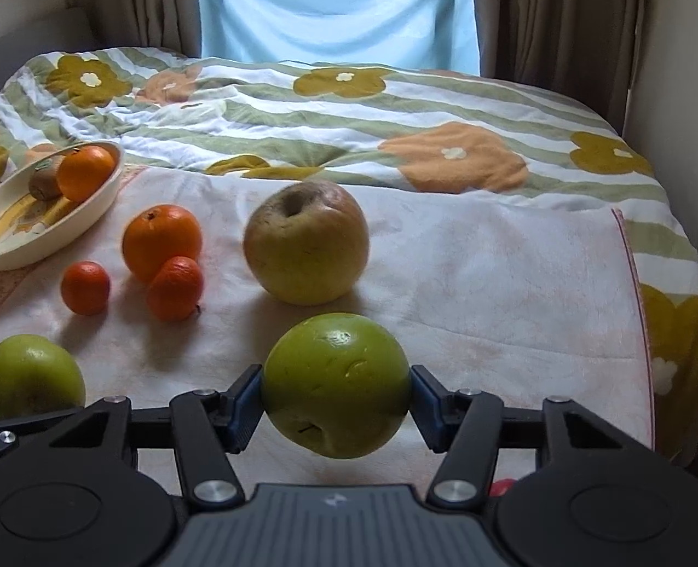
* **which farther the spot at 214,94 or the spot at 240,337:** The spot at 214,94
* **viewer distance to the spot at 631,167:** 677 mm
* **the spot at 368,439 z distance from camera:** 119 mm
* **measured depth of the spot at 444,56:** 1340 mm
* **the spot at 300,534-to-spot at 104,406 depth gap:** 34 mm
